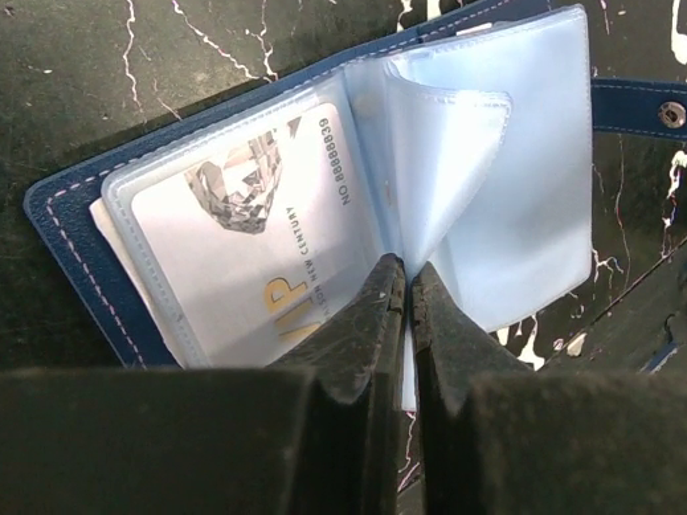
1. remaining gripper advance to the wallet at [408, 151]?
0.01 m
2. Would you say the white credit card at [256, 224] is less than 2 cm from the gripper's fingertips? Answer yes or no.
no
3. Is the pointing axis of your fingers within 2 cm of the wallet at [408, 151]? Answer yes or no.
no
